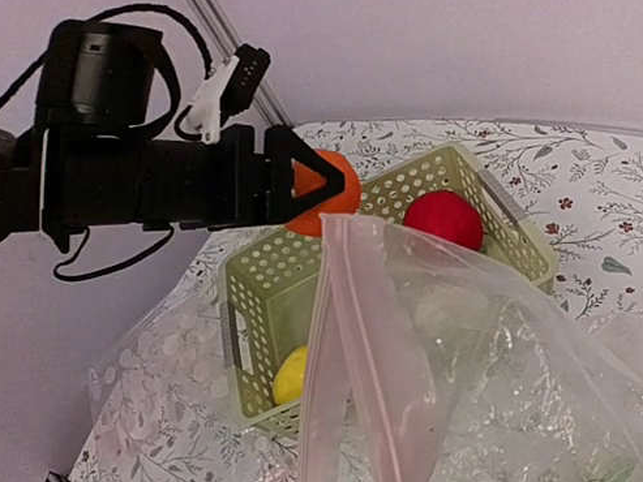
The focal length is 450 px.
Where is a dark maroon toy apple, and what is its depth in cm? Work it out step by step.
Position in the image: (440, 212)
Edge pixels: (413, 203), (481, 227)
Size in the image = √((481 - 413)² + (227 - 203)²) = 72 px
Actual size ≈ 6.9 cm
Distance from the camera = focal length × actual size / size in the image = 450 × 6.9 / 72 = 43.1 cm
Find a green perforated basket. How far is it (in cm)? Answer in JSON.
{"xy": [269, 280], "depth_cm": 50.6}
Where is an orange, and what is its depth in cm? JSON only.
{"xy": [309, 183], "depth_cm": 31.5}
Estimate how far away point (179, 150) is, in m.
0.252
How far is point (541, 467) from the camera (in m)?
0.293
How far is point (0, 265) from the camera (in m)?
0.426
